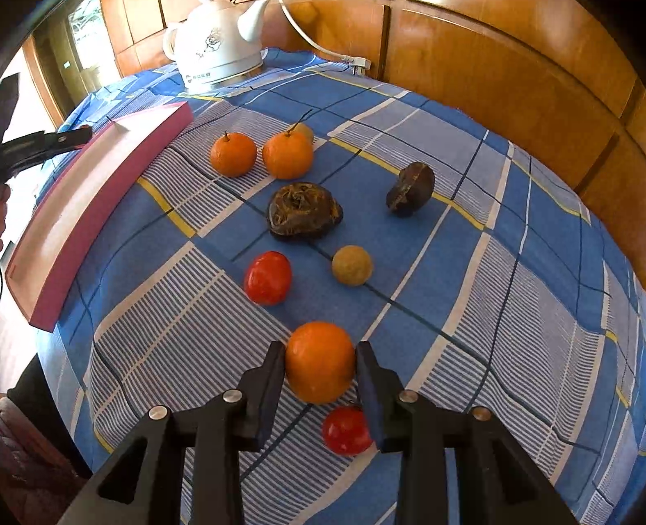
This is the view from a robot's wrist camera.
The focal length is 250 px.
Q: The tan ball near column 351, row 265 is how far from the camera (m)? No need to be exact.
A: 0.14
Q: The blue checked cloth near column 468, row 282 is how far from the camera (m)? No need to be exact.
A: 0.15
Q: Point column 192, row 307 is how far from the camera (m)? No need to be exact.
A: 0.14
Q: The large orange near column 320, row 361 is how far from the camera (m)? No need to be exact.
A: 0.10
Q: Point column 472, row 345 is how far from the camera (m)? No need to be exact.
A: 0.13
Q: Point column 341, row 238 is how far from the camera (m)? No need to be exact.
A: 0.17
